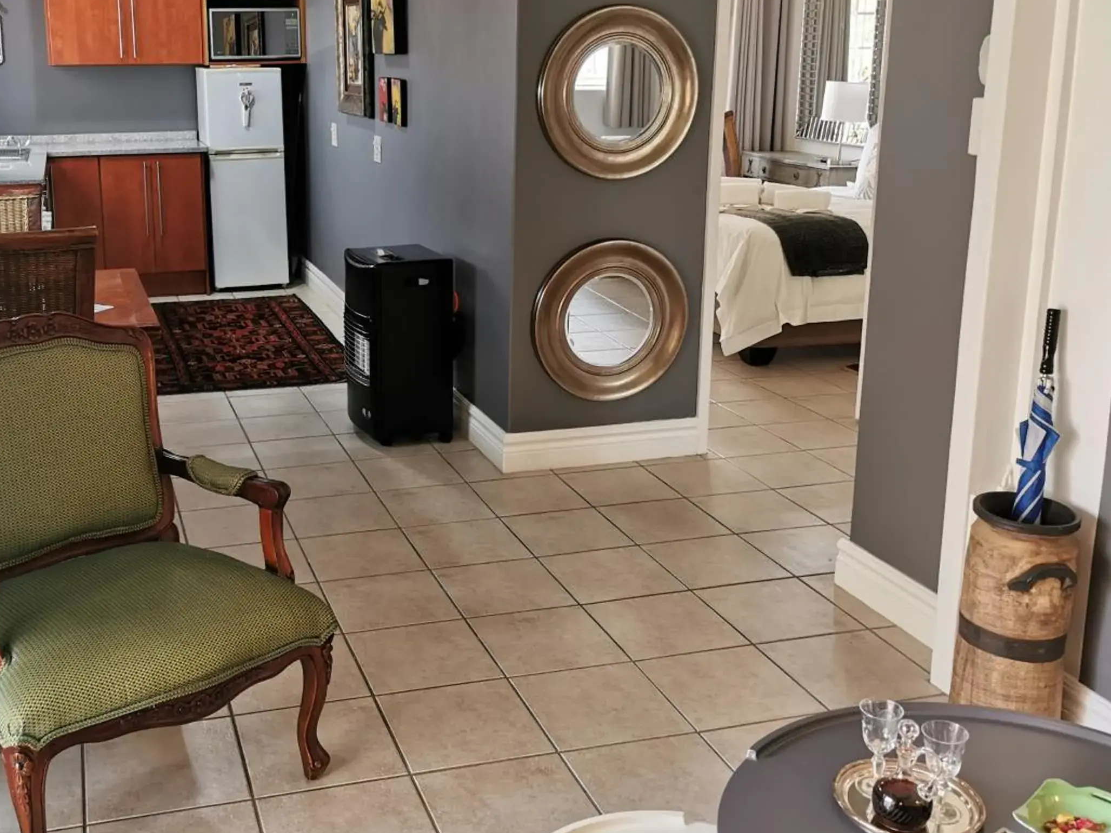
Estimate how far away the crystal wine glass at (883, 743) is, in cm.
170.2
